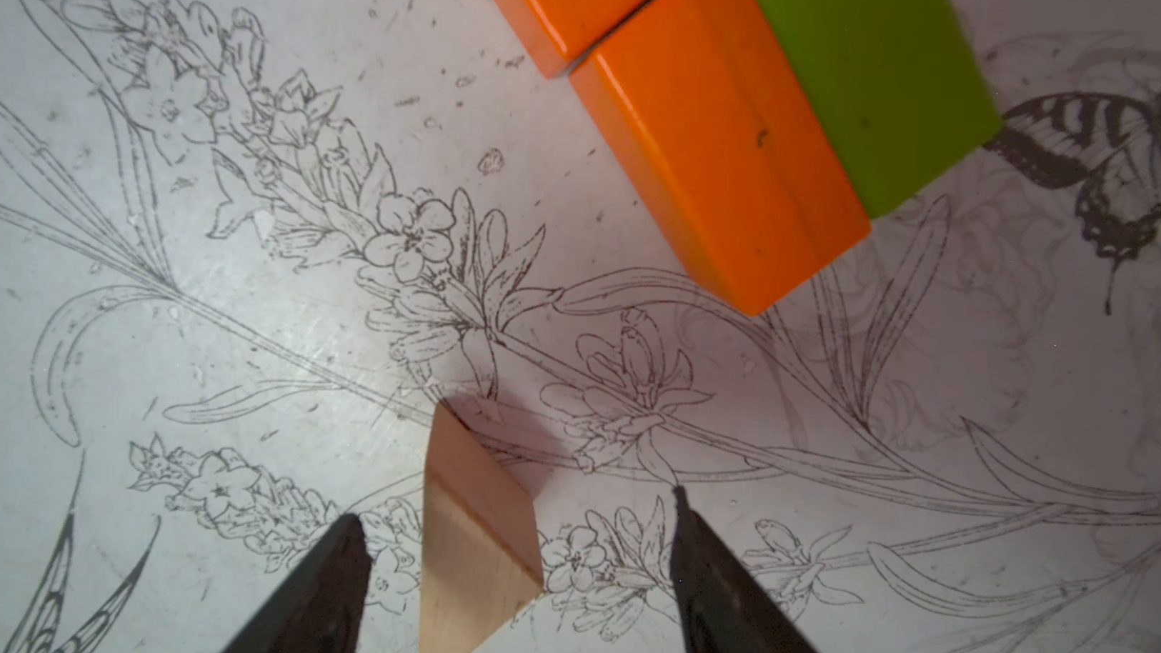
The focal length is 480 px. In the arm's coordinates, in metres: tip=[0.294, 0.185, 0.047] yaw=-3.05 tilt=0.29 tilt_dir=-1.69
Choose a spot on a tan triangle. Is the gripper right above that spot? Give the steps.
Tan triangle: pixel (475, 561)
Going straight down, the gripper lands at: (512, 433)
Gap right in the picture ≈ -0.009 m
Gap up in the picture ≈ -0.013 m
Picture right, in the arm's axes = (cos(yaw), sin(yaw)) = (cos(-3.05), sin(-3.05)) = (-0.996, -0.091)
Picture up, in the arm's axes = (-sin(yaw), cos(yaw)) = (0.091, -0.996)
Move = gap right × picture right + gap up × picture up = -0.009 × (-0.996, -0.091) + (-0.013) × (0.091, -0.996) = (0.008, 0.014) m
Goal = tip + move = (0.294, 0.185) + (0.008, 0.014) = (0.302, 0.199) m
Length of the move = √(0.008² + 0.014²) = 0.016 m
Lined up (within 0.02 m)? 0.016 < 0.02, so yes
